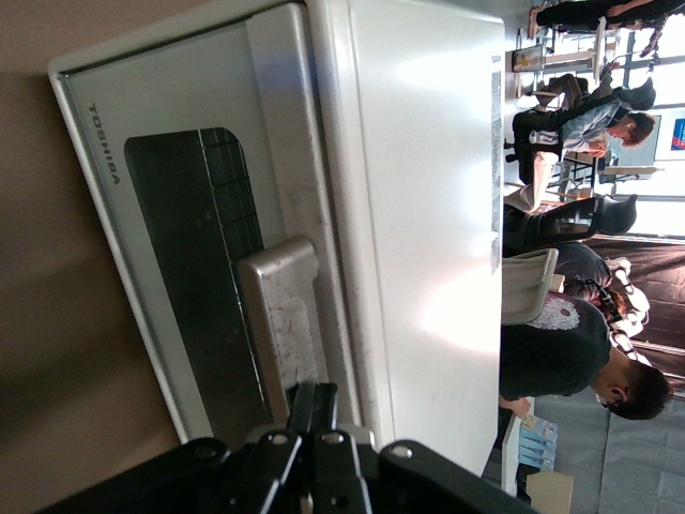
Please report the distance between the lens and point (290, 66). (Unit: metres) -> 0.131
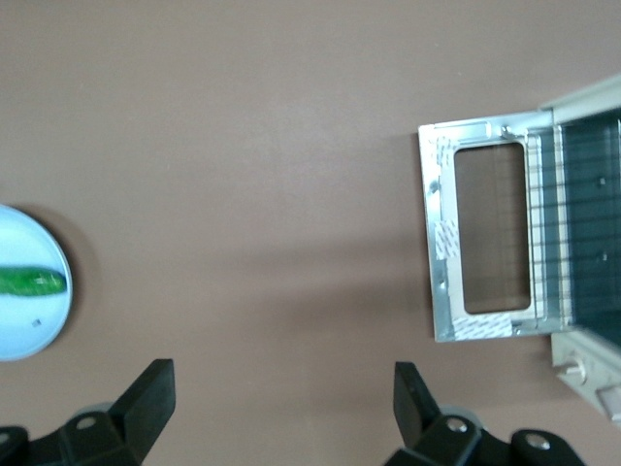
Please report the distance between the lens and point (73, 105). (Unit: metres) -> 0.524
